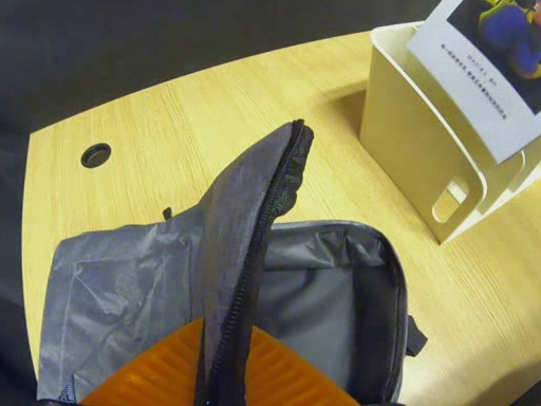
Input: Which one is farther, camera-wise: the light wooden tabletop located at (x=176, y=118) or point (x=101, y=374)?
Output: The light wooden tabletop located at (x=176, y=118)
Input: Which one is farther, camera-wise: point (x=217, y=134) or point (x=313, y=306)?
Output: Point (x=217, y=134)
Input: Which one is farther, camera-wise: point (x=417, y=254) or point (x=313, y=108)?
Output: Point (x=313, y=108)
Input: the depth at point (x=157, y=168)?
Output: Roughly 47.6 cm
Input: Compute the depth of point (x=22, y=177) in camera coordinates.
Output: Roughly 54.5 cm
